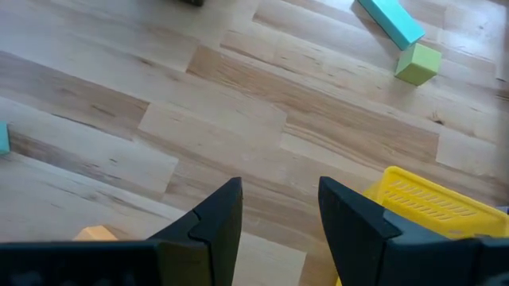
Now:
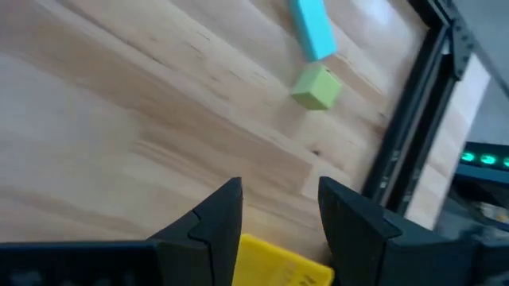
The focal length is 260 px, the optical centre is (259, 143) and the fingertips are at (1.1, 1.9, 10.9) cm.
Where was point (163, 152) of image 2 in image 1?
[305, 132]
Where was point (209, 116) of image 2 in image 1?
[334, 102]
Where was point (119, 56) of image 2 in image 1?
[267, 72]
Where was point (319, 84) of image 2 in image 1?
[418, 55]
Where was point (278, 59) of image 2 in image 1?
[376, 54]
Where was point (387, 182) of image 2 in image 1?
out of view
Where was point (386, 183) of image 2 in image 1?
out of view
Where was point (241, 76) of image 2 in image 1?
[350, 70]
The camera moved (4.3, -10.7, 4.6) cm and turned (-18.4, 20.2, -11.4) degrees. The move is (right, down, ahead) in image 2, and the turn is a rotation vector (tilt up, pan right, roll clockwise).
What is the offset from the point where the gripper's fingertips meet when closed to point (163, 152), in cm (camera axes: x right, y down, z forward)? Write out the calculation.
In image 1: (305, 132)
Lens distortion: small
With the camera's turn undone = (305, 132) rotated by (18.4, -20.2, 11.4) degrees = (222, 45)
Shift in y = 45 - 152 = -107 px
Pixels from centre = 45 - 143 = -98 px
Depth = (focal length * move down - pixels from centre * move ahead) / shift = (260 * (-10.7) - (-98) * 4.6) / (-107) = (-2782 - (-450.8)) / (-107) = -2331.2 / (-107) = 21.8 cm
Right of the camera = (x - centre x) * depth / focal length = (163 - 259) * 21.8 / 260 = -8.0 cm
Down from the camera = (y - centre y) * depth / focal length = (152 - 143) * 21.8 / 260 = 0.8 cm
From the fingertips = (right, down, depth) - fingertips = (-8.0, 0.8, 21.8) - (1.1, 1.9, 10.9) = (-9.1, -1.1, 10.9) cm
Would closing now pinch that exact spot? no
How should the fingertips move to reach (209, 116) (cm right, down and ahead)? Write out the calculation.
In image 1: (334, 102)
Lens distortion: small
With the camera's turn undone = (334, 102) rotated by (18.4, -20.2, 11.4) degrees = (259, 20)
Shift in y = 20 - 116 = -96 px
Pixels from centre = 20 - 143 = -123 px
Depth = (focal length * move down - pixels from centre * move ahead) / shift = (260 * (-10.7) - (-123) * 4.6) / (-96) = (-2782 - (-565.8)) / (-96) = -2216.2 / (-96) = 23.1 cm
Right of the camera = (x - centre x) * depth / focal length = (209 - 259) * 23.1 / 260 = -4.4 cm
Down from the camera = (y - centre y) * depth / focal length = (116 - 143) * 23.1 / 260 = -2.4 cm
From the fingertips = (right, down, depth) - fingertips = (-4.4, -2.4, 23.1) - (1.1, 1.9, 10.9) = (-5.5, -4.3, 12.2) cm
Would closing now pinch that exact spot? no
